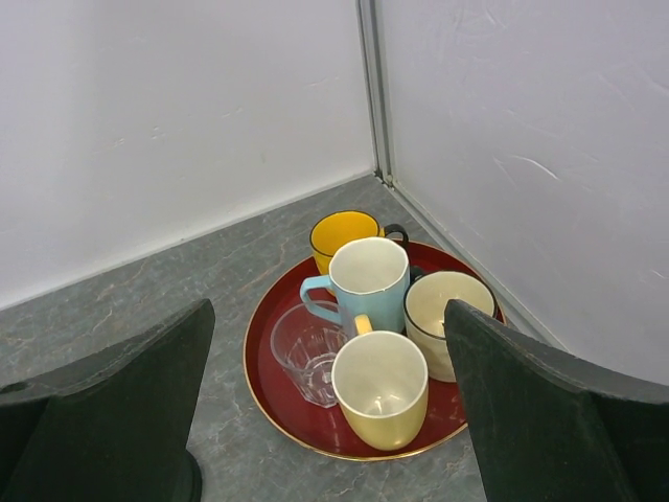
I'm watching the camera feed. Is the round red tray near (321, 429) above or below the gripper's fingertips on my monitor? Below
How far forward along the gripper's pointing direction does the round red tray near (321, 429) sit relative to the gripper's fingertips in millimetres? About 52 mm
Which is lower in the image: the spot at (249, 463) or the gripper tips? The spot at (249, 463)
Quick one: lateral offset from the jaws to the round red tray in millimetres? Left: 9 mm
